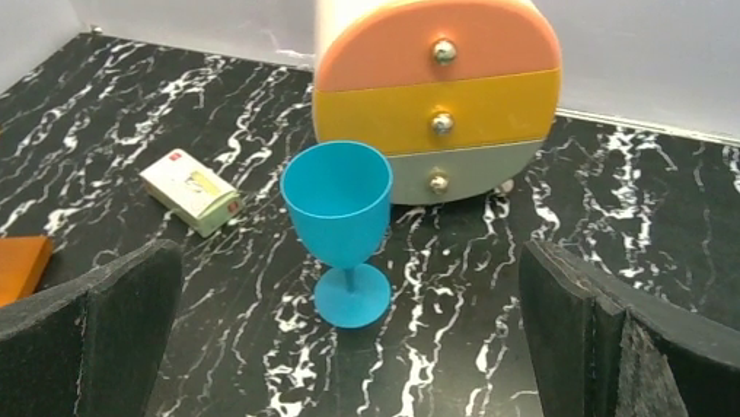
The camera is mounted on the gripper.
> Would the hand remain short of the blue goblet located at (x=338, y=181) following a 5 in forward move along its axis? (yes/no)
Yes.
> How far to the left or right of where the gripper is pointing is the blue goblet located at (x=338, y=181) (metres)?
0.023 m to the left.
